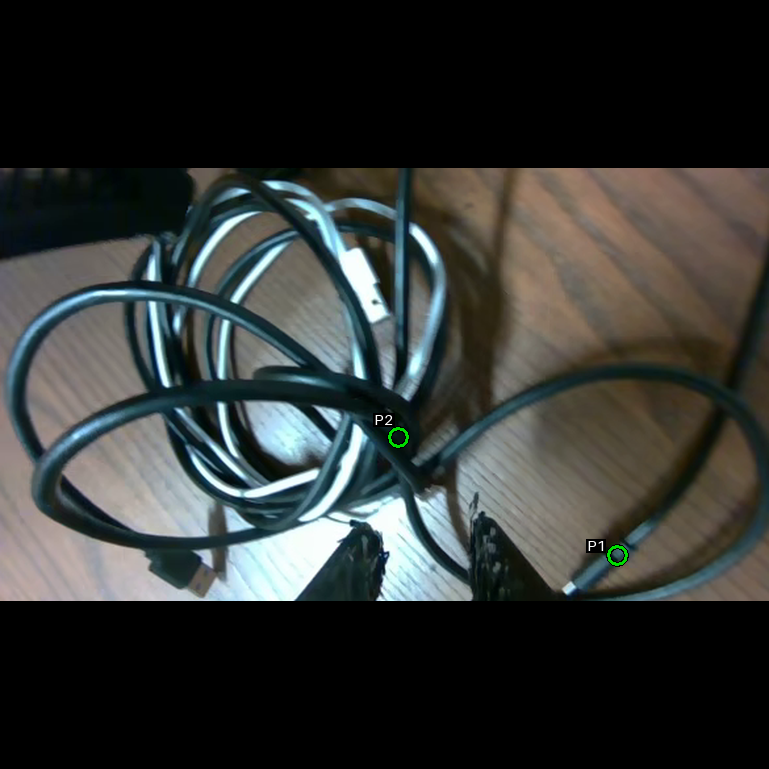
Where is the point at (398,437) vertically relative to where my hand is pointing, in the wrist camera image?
up: 1.1 cm
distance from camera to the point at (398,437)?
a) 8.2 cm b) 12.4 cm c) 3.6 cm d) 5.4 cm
b
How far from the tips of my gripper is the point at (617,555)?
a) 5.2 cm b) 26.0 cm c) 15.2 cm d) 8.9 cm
d
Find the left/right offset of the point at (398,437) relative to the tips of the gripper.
left: 0.5 cm
